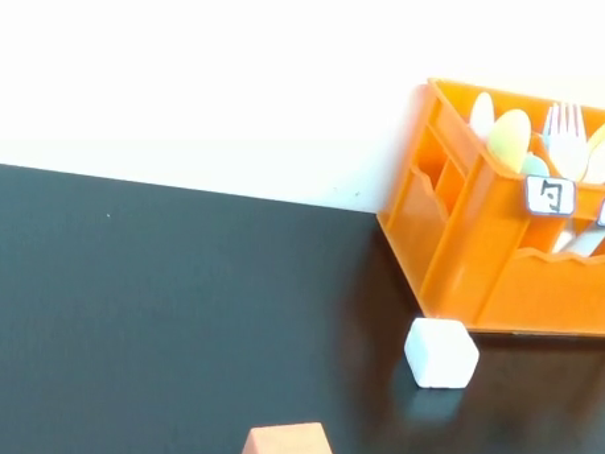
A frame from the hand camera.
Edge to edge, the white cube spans 1.9 in.
